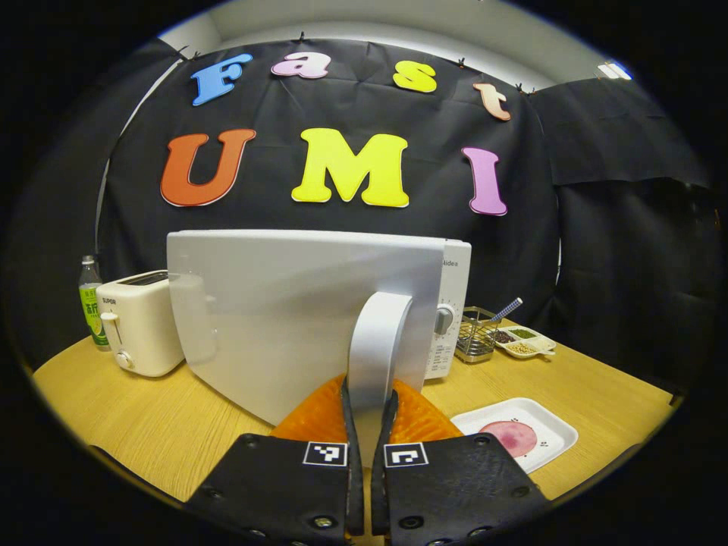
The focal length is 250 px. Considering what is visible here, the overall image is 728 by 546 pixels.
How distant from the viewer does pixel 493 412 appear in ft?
0.779

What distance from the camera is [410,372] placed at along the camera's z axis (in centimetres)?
13.2

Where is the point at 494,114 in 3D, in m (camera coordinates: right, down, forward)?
(0.538, -0.765, 0.696)

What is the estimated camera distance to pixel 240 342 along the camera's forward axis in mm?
176

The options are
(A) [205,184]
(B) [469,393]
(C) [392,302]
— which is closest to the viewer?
(C) [392,302]

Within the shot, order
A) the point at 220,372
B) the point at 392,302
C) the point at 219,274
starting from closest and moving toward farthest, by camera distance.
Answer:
1. the point at 392,302
2. the point at 219,274
3. the point at 220,372

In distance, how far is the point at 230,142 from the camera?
549 millimetres

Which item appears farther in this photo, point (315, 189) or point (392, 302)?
point (315, 189)

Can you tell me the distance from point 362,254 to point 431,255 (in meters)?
0.036

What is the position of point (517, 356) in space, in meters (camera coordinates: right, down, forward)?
(0.315, 0.195, 0.399)

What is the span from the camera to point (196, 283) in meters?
0.197

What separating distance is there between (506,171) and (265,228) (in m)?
0.849

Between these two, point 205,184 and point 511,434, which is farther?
point 205,184

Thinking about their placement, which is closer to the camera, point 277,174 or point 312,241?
point 312,241

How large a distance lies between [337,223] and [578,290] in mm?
940

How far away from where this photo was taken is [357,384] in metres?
0.107

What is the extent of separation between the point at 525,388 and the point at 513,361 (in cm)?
10.8

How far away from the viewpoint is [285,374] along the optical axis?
0.516 feet

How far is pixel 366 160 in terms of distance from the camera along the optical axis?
0.649 metres

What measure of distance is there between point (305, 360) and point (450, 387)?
278mm

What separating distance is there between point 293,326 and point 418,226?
607 mm

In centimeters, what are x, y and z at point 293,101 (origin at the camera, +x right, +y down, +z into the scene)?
(-23.4, -63.8, 57.6)

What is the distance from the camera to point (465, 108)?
68.1 cm
